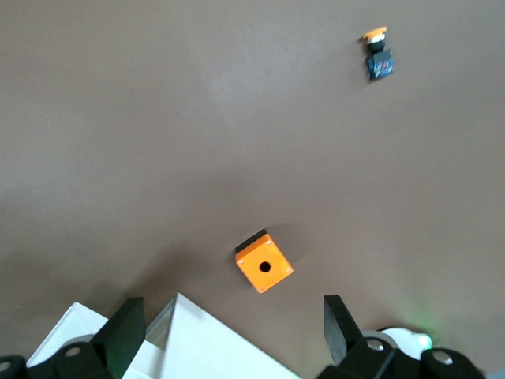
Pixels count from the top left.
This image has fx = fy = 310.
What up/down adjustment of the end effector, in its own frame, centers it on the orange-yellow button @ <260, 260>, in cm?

Down: 10.4 cm

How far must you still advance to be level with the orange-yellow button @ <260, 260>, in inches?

14.2 in

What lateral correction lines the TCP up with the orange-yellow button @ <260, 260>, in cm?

Right: 2.6 cm

